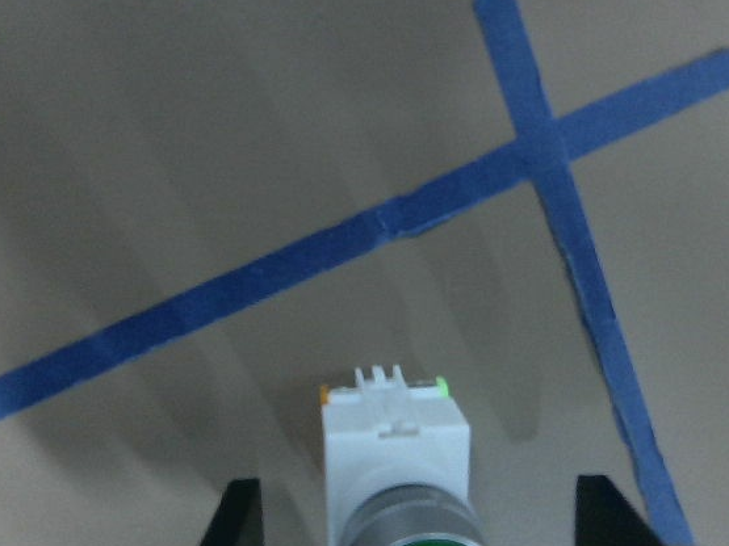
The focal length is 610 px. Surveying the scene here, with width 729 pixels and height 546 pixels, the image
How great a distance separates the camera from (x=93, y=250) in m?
0.14

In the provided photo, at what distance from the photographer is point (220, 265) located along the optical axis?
0.471ft

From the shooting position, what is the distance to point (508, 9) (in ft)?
0.45

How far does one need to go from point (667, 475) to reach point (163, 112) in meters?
0.17

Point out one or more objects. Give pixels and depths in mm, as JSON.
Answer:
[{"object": "button", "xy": [401, 491], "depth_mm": 112}]

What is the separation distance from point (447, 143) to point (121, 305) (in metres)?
0.09

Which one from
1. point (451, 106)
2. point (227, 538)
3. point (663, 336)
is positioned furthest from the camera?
point (663, 336)

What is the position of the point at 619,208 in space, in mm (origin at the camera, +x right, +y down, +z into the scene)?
(64, -16, 153)

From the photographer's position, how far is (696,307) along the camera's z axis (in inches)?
6.40

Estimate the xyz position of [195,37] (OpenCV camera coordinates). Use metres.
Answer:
(-0.036, -0.051, 0.131)

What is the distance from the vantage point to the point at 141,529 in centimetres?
15.8

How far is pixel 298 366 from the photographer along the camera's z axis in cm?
15.2

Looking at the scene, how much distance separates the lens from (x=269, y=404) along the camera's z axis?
6.06 inches

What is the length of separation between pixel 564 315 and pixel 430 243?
0.04 m

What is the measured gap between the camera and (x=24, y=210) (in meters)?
0.14

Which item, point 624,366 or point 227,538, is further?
point 624,366

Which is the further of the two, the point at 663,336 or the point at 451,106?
the point at 663,336

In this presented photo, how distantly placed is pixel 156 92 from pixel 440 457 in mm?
98
